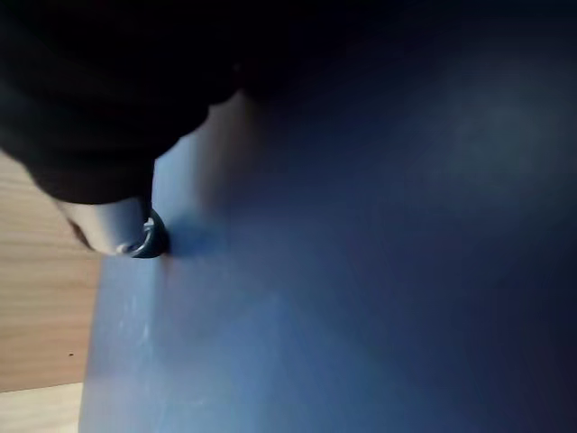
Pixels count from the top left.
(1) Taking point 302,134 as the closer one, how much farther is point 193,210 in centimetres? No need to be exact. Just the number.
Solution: 4
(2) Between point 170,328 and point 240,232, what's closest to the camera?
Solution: point 240,232
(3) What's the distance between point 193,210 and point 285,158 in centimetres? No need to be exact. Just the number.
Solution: 5
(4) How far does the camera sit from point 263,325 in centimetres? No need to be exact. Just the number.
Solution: 8
